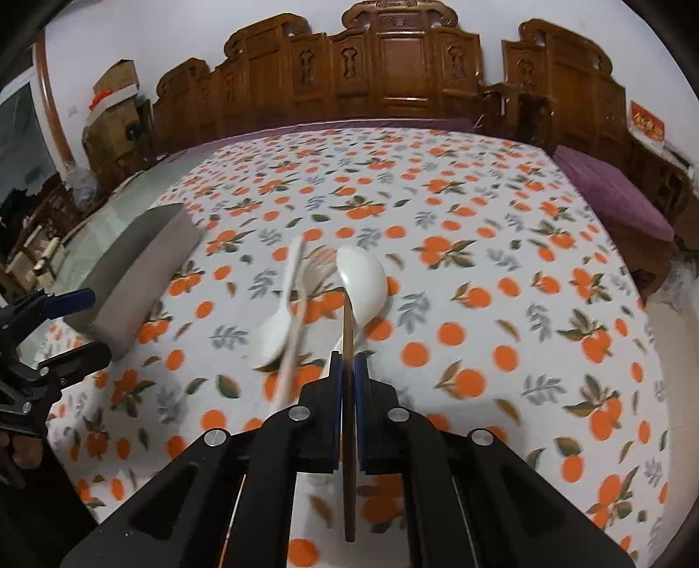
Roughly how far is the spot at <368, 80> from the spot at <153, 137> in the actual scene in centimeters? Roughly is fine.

164 cm

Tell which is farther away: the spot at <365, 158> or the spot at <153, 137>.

the spot at <153, 137>

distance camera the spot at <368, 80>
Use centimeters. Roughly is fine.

92 cm

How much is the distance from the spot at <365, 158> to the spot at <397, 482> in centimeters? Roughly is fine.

44 cm

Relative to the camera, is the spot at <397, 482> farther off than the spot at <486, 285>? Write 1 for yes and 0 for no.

0

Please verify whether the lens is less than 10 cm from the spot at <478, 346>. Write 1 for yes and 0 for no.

0

